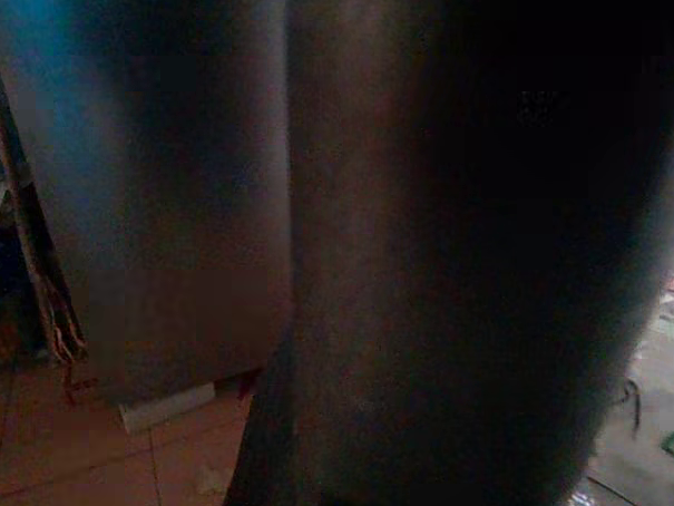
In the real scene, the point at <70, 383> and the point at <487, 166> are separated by 1187 millimeters, point to point.
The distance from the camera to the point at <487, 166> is 47 millimeters.
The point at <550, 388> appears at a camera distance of 57 millimeters.
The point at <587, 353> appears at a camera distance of 55 millimeters.
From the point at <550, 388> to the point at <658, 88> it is 36 millimeters.
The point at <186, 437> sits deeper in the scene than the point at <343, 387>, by 899 millimeters.
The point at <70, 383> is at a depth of 1018 millimeters.
